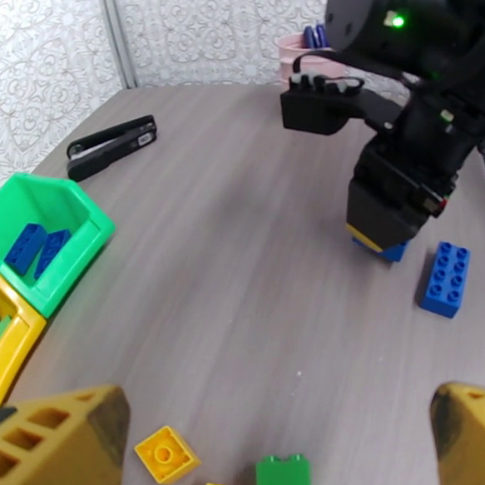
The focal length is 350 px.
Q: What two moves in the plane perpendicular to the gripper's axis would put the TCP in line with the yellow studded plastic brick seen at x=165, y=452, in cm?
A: It's 7.5 centimetres left and 13.2 centimetres down in the gripper's frame.
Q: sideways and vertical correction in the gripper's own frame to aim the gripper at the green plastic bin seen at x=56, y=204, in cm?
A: The sideways and vertical offset from the gripper's axis to the green plastic bin seen at x=56, y=204 is 24.6 centimetres left and 3.3 centimetres down.
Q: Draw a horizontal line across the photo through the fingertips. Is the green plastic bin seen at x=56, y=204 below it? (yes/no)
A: No.
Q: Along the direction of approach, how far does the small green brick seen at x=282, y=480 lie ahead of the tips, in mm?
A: About 25 millimetres along the axis.
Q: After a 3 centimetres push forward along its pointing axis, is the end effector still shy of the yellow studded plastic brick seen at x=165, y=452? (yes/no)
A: Yes.
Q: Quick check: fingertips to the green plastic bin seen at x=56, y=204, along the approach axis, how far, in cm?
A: About 26.0 centimetres along the axis.
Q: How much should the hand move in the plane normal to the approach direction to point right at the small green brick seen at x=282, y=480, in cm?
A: The in-plane displacement from the gripper axis to the small green brick seen at x=282, y=480 amounts to 0.4 centimetres right and 11.6 centimetres down.
